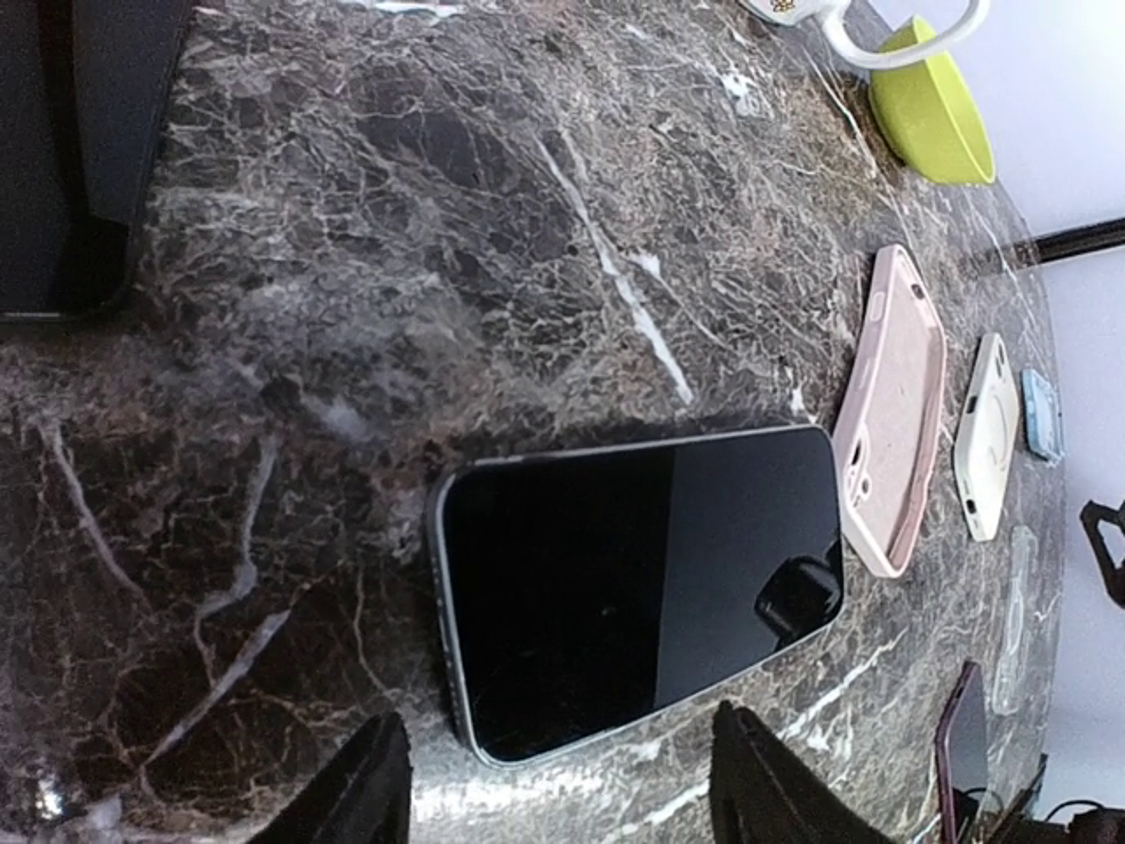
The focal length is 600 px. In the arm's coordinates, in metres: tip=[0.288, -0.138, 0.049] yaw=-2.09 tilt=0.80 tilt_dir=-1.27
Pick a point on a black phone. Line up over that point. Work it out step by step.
Black phone: pixel (616, 579)
Where the gripper would land: (475, 698)
Error right in the picture ≈ 0.039 m
Error up in the picture ≈ 0.023 m
Picture right, in the arm's axes = (cos(yaw), sin(yaw)) = (cos(-2.09), sin(-2.09)) = (-0.496, -0.868)
Picture up, in the arm's axes = (-sin(yaw), cos(yaw)) = (0.868, -0.496)
Move = error right * picture right + error up * picture up = 0.039 * (-0.496, -0.868) + 0.023 * (0.868, -0.496) = (0.001, -0.045) m
New position = tip + move = (0.288, -0.138) + (0.001, -0.045) = (0.289, -0.183) m
Distance to move = sqrt(0.001^2 + (-0.045)^2) = 0.045 m
Lined up before the move (within 0.02 m)? 0.045 >= 0.02, so no
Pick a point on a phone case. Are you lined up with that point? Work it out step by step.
Phone case: pixel (990, 417)
Where the gripper would land: (475, 698)
Error right in the picture ≈ 0.360 m
Error up in the picture ≈ 0.086 m
Picture right, in the arm's axes = (cos(yaw), sin(yaw)) = (cos(-2.09), sin(-2.09)) = (-0.496, -0.868)
Picture up, in the arm's axes = (-sin(yaw), cos(yaw)) = (0.868, -0.496)
Move = error right * picture right + error up * picture up = 0.360 * (-0.496, -0.868) + 0.086 * (0.868, -0.496) = (-0.104, -0.355) m
New position = tip + move = (0.288, -0.138) + (-0.104, -0.355) = (0.184, -0.493) m
Distance to move = sqrt((-0.104)^2 + (-0.355)^2) = 0.370 m
Lined up (within 0.02 m)? 0.370 >= 0.02, so no
